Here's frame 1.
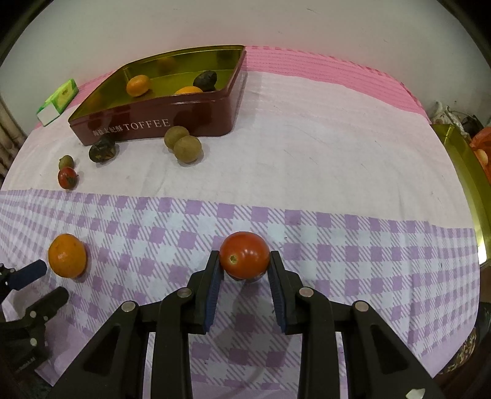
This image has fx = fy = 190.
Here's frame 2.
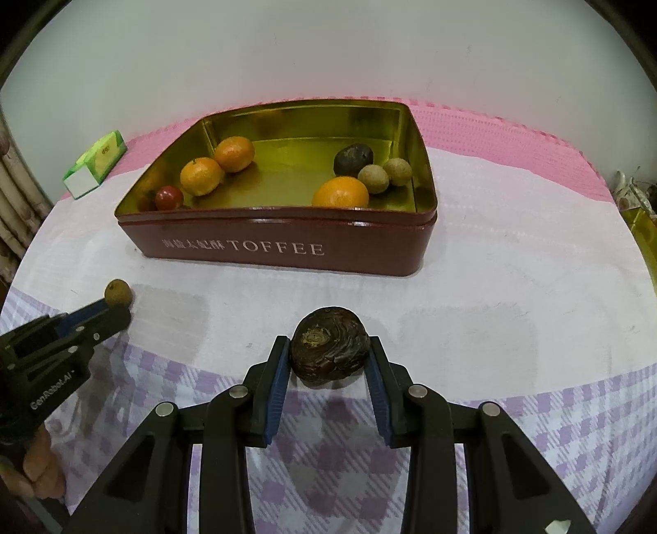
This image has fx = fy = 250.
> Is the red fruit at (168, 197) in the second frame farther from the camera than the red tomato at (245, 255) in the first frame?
yes
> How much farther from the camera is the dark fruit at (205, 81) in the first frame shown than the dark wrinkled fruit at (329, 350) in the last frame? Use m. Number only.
0.102
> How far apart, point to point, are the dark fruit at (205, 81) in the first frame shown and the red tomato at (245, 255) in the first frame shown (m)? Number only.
0.227
